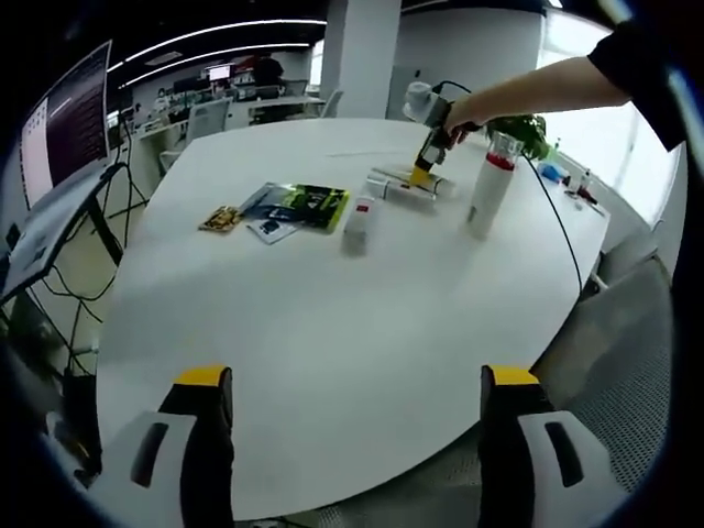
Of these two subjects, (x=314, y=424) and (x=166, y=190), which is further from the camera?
(x=166, y=190)

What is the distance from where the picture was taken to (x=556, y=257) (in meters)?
0.34

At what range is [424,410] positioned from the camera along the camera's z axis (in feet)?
0.51

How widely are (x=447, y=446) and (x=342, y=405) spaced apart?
0.09m

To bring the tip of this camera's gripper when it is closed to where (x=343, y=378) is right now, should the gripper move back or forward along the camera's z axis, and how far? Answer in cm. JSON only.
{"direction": "forward", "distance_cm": 4.9}

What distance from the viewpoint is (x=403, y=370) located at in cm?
18.3

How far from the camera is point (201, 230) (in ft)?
0.95

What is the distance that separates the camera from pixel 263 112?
8.938 feet

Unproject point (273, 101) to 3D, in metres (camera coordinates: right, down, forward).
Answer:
(-0.932, -1.803, 2.009)

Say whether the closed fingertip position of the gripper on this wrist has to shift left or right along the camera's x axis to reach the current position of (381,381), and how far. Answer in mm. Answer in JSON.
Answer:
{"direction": "right", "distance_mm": 22}

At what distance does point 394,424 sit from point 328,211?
28.4 cm

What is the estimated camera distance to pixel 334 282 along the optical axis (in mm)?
247

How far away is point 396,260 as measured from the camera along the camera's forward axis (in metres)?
0.28

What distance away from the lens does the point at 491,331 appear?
0.21 meters

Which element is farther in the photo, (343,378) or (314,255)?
(314,255)

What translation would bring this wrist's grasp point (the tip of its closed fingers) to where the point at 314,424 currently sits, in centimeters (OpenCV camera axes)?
(-3.0, 6.9, 1.9)

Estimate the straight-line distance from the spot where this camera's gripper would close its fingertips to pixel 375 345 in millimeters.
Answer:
79

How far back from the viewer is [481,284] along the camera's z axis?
26.4cm

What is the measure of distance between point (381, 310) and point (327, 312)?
5.2cm

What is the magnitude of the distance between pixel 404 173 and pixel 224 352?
1.409 ft

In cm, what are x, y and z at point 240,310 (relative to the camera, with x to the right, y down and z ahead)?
(-11.5, 4.6, 20.7)

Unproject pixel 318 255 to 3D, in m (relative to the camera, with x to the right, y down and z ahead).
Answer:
(-0.046, -0.010, 0.273)

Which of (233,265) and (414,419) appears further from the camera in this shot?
(233,265)

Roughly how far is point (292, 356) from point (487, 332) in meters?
0.20

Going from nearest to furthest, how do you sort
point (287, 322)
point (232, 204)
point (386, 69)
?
point (287, 322)
point (232, 204)
point (386, 69)

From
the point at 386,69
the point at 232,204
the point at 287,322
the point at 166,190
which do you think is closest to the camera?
the point at 287,322

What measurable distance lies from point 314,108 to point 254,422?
362.1 centimetres
